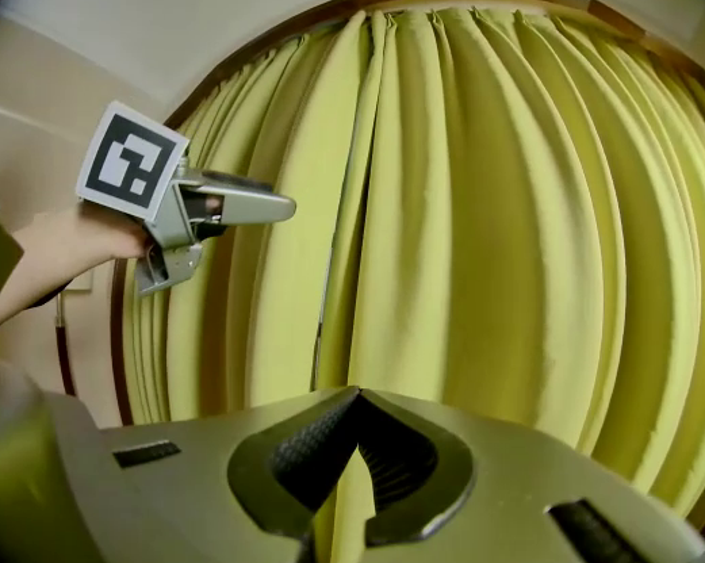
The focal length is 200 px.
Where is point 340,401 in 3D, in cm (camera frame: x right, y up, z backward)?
(-0.6, -5.6, -8.7)

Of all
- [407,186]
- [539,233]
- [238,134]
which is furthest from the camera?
[238,134]

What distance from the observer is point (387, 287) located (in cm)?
29.7

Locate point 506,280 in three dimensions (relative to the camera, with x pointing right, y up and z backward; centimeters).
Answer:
(23.5, 0.1, -26.6)

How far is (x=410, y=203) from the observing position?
31.1 centimetres

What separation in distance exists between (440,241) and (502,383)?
0.792 feet

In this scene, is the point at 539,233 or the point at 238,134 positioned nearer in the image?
the point at 539,233

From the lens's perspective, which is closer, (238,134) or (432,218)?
(432,218)

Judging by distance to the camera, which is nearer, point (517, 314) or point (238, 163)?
point (517, 314)

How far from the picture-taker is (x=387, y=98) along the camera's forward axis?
34.2cm

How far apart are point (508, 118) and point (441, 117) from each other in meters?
0.13

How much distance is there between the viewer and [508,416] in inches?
9.13

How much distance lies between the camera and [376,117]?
343 millimetres

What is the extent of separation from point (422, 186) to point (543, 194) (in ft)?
0.64

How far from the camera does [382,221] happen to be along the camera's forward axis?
31.1 centimetres

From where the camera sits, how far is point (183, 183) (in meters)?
0.12

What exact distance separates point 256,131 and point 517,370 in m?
0.81

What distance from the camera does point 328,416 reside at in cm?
7.6

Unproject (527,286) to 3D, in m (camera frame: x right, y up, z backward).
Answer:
(0.255, -0.007, -0.243)

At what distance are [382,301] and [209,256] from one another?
421mm

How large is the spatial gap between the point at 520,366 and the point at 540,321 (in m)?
0.07

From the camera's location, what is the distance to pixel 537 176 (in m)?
0.23

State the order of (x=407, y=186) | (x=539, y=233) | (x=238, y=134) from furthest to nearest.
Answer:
(x=238, y=134) > (x=407, y=186) > (x=539, y=233)
